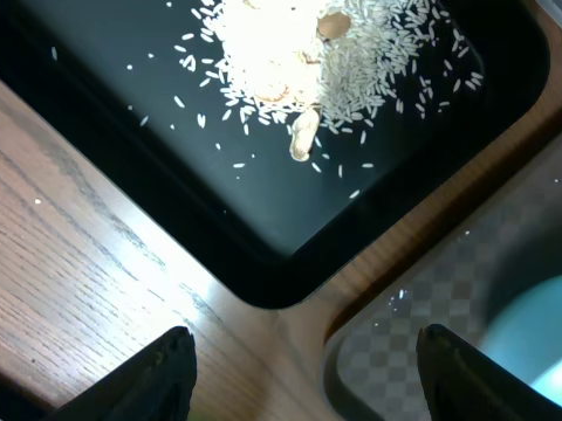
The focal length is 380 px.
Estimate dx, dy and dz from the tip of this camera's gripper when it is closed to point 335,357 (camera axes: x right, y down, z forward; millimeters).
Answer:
(31, 63, 153)

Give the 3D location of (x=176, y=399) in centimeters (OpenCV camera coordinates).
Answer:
(-2.3, 4.3, 8.7)

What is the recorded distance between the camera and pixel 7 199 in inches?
8.91

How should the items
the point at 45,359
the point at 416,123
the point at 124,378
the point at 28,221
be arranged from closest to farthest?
the point at 124,378 < the point at 416,123 < the point at 28,221 < the point at 45,359

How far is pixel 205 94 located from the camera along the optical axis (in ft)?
0.67

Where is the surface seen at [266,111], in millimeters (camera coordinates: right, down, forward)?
(-8, -53, 206)

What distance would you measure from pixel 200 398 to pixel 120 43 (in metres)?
0.23

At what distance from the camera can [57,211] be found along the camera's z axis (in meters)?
0.23

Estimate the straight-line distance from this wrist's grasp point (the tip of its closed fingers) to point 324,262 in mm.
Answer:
110

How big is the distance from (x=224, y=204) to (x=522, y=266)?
0.19 m

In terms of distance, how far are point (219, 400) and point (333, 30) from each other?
24.2 centimetres

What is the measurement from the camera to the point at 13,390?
0.26m

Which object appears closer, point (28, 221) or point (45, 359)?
point (28, 221)

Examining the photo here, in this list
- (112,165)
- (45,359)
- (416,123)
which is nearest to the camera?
(112,165)

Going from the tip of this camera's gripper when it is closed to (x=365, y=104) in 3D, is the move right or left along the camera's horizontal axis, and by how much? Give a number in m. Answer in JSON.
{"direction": "right", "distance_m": 0.041}

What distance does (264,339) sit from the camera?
9.80 inches

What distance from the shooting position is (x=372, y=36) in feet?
0.63

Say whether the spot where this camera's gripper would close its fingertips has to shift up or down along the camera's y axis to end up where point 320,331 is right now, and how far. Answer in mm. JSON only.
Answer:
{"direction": "down", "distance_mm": 45}

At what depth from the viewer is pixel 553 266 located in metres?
0.23

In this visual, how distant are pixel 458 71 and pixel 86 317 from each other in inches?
10.45

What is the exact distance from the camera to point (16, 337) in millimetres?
252

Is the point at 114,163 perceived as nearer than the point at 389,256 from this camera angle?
Yes

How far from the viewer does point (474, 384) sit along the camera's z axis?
6.5 cm

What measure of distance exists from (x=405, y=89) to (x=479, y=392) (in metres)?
0.17

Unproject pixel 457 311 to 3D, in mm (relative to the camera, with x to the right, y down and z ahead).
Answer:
(113, 65, 237)

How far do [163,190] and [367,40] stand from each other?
0.437 feet

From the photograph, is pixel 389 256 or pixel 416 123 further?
pixel 389 256
